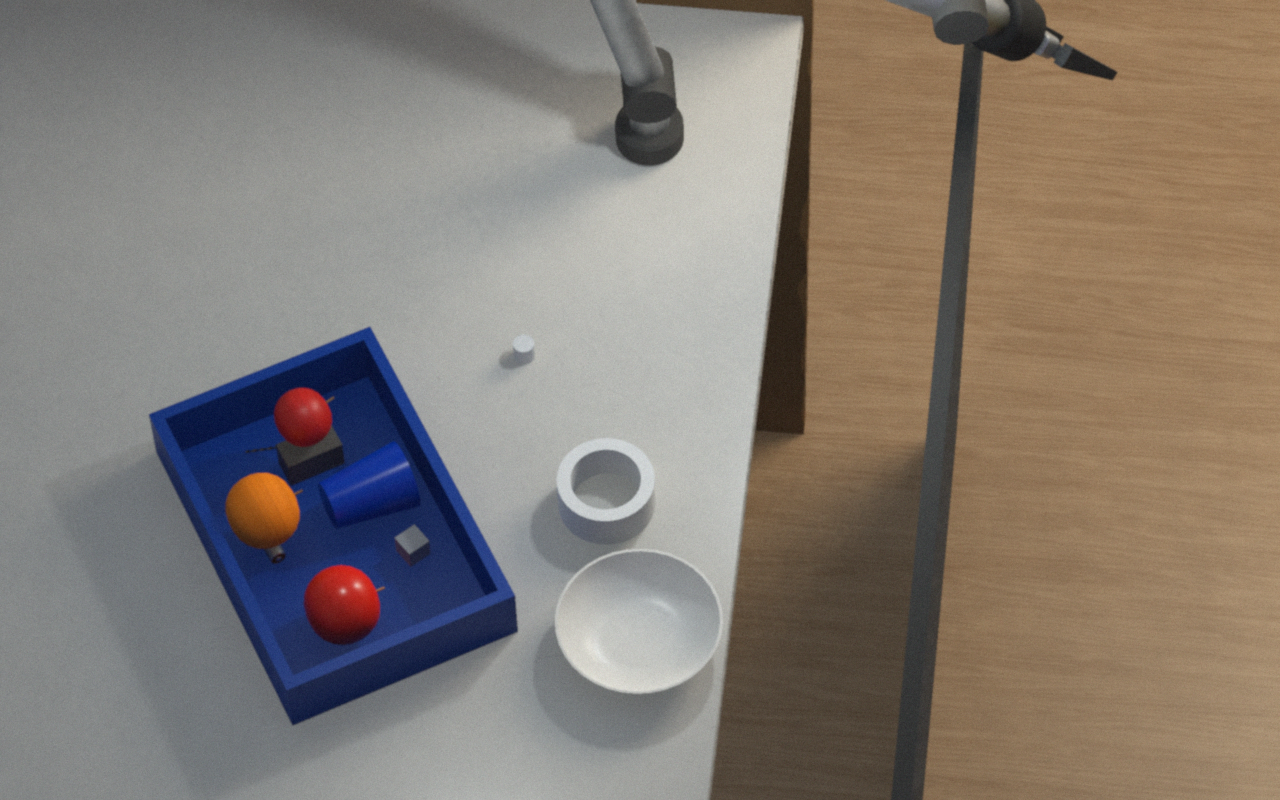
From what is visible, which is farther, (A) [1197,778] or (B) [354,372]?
(A) [1197,778]

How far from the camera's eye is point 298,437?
4944mm

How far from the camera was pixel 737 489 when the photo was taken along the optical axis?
196.64 inches

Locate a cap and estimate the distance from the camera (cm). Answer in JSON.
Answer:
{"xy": [523, 349], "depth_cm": 507.1}

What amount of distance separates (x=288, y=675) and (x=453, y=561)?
9.99 inches

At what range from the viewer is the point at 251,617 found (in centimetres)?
483.0

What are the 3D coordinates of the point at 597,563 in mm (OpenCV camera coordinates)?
(-45, 173, 4902)

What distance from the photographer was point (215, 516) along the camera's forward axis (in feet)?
16.353

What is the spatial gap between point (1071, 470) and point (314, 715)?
1525 millimetres

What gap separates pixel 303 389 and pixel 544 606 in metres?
0.349

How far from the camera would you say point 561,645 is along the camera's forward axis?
15.896ft

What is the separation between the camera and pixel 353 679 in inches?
189.95

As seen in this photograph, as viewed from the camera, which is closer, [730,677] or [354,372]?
[354,372]

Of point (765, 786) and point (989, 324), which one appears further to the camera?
point (989, 324)

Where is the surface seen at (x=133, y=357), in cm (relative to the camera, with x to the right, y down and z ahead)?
(-55.9, -4.7, 510.4)

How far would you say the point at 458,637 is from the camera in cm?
485.4

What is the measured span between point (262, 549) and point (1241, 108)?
1.956 metres

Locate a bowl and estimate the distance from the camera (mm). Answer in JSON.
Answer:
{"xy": [638, 621], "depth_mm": 4901}

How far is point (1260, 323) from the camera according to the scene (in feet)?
20.252
